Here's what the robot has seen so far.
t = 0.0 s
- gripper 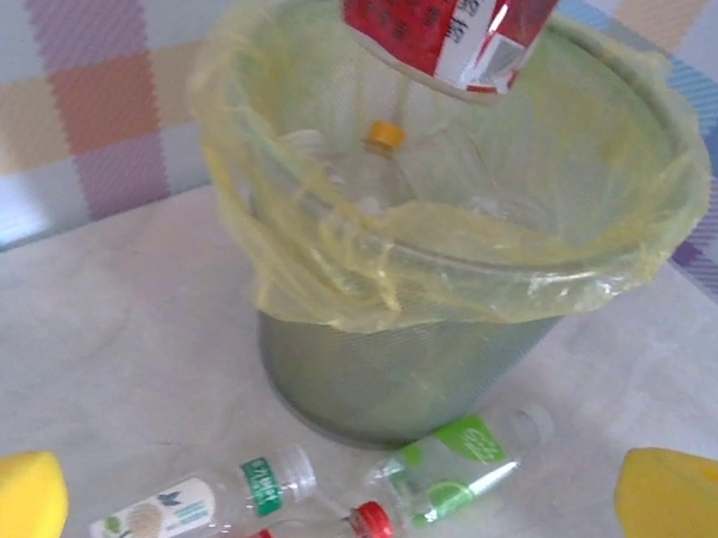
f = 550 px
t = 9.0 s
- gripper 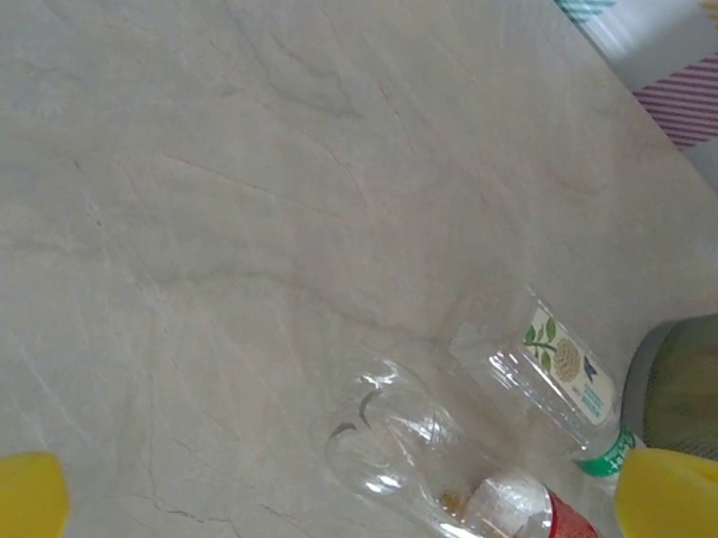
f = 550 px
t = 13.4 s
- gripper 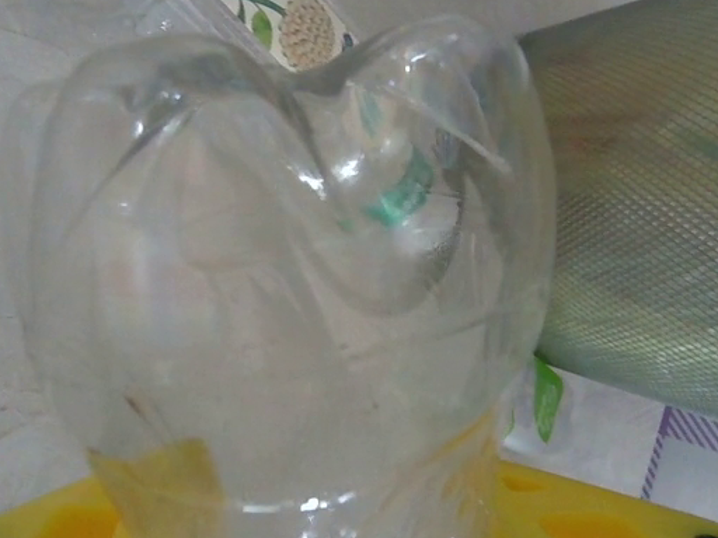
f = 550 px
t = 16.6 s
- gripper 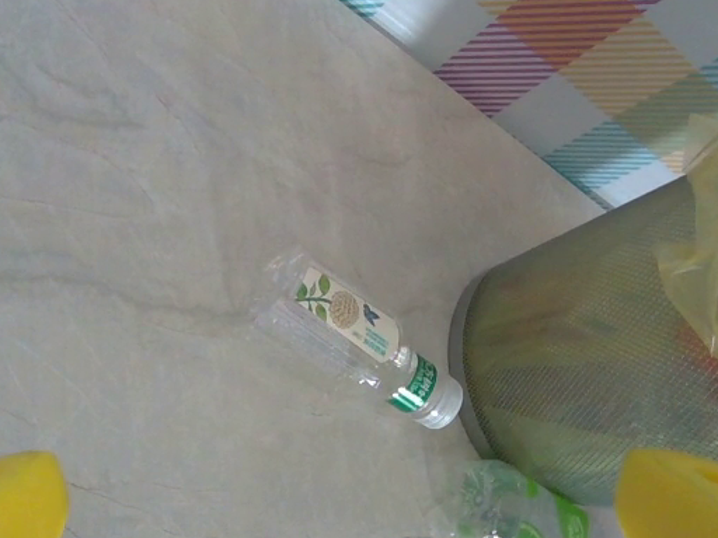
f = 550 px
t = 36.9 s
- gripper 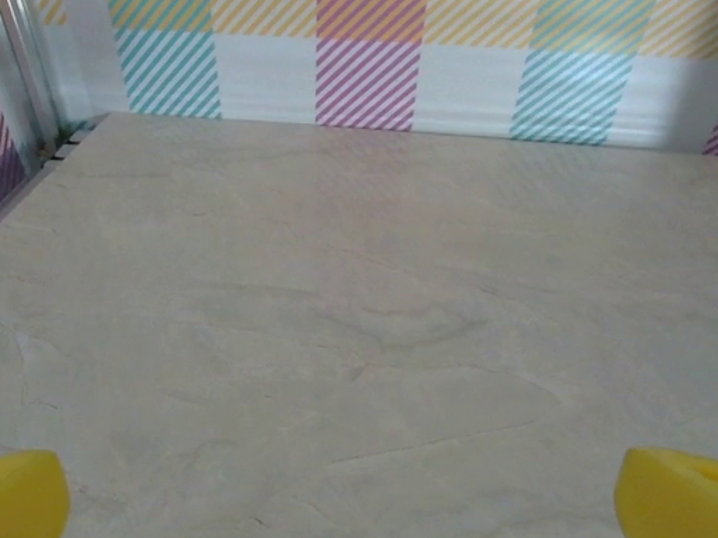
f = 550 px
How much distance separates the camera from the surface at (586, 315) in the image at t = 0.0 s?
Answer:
60.0 centimetres or so.
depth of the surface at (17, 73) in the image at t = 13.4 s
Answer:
Depth: 17.1 centimetres.
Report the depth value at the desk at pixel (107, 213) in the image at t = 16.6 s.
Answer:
33.0 centimetres or so.
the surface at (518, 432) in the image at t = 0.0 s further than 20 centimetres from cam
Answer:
Yes
